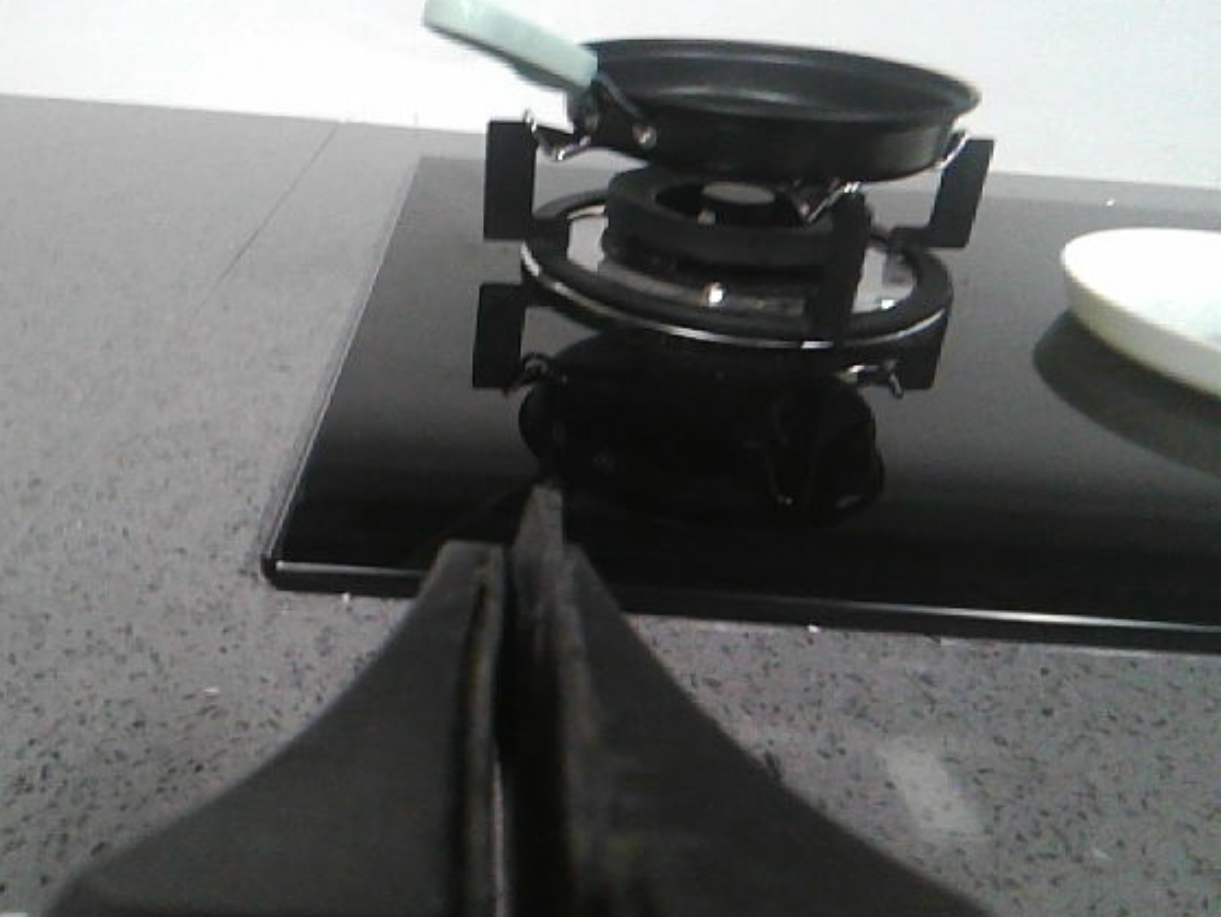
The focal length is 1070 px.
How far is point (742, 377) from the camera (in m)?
0.362
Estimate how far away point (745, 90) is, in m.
0.489
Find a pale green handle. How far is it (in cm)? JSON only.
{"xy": [504, 29], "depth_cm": 31.5}
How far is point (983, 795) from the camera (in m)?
0.204
